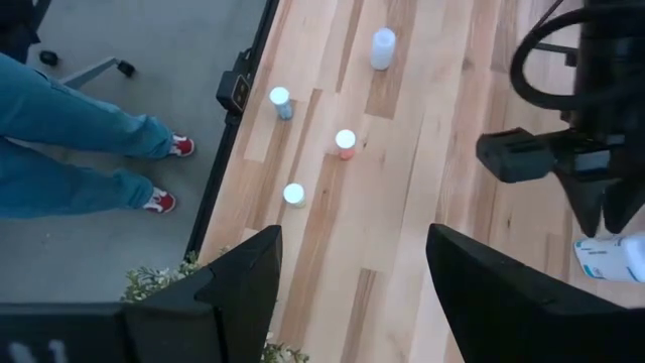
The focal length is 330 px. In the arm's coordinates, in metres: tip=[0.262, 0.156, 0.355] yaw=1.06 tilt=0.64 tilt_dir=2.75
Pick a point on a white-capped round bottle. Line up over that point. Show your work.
White-capped round bottle: at (294, 191)
Where the gripper would land: (356, 268)
Gap right in the picture: about -0.078 m
Gap up in the picture: about 0.096 m
Picture right, in the arm's axes = (cos(yaw), sin(yaw)) = (cos(1.06), sin(1.06)) = (0.489, 0.872)
Picture up, in the arm's axes = (-sin(yaw), cos(yaw)) = (-0.872, 0.489)
Move = gap right * picture right + gap up * picture up = -0.078 * (0.489, 0.872) + 0.096 * (-0.872, 0.489) = (-0.122, -0.021) m
New position = tip + move = (0.262, 0.156) + (-0.122, -0.021) = (0.140, 0.135) m
Distance to move = sqrt((-0.122)^2 + (-0.021)^2) = 0.124 m
Lined up to begin with (within 0.02 m)? 0.124 >= 0.02, so no
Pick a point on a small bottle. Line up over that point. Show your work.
Small bottle: at (278, 96)
Where the gripper would land: (356, 268)
Gap right in the picture: about -0.103 m
Gap up in the picture: about 0.230 m
Picture right, in the arm's axes = (cos(yaw), sin(yaw)) = (cos(1.06), sin(1.06)) = (0.489, 0.872)
Picture up, in the arm's axes = (-sin(yaw), cos(yaw)) = (-0.872, 0.489)
Move = gap right * picture right + gap up * picture up = -0.103 * (0.489, 0.872) + 0.230 * (-0.872, 0.489) = (-0.251, 0.023) m
New position = tip + move = (0.262, 0.156) + (-0.251, 0.023) = (0.011, 0.179) m
Distance to move = sqrt((-0.251)^2 + 0.023^2) = 0.252 m
Lined up to begin with (within 0.02 m)? 0.252 >= 0.02, so no
